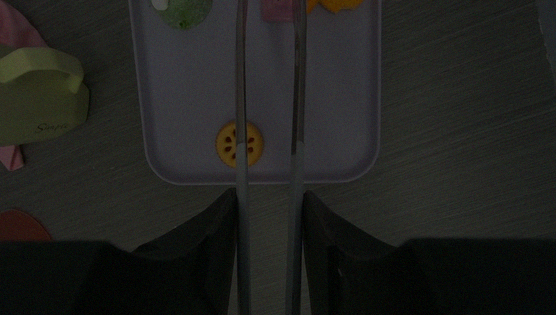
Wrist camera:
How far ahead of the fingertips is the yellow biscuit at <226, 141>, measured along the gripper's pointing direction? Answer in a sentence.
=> The along-axis distance from the fingertips to the yellow biscuit at <226, 141> works out to 10.5 cm.
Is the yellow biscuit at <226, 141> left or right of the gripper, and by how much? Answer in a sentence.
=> Measured left/right from the fingertips, the yellow biscuit at <226, 141> sits 4.2 cm left.
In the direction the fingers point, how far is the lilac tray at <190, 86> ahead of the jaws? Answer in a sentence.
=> Moving straight along its axis, the tool tip reaches the level of the lilac tray at <190, 86> after 14.7 cm.
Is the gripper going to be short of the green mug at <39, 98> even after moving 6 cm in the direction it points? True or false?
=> true
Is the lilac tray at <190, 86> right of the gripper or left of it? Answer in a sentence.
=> In the photo, the lilac tray at <190, 86> is found to the left of the gripper.
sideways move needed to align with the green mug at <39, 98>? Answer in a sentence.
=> Centering the tool tip on the green mug at <39, 98> calls for a sideways translation of 18.1 cm left.
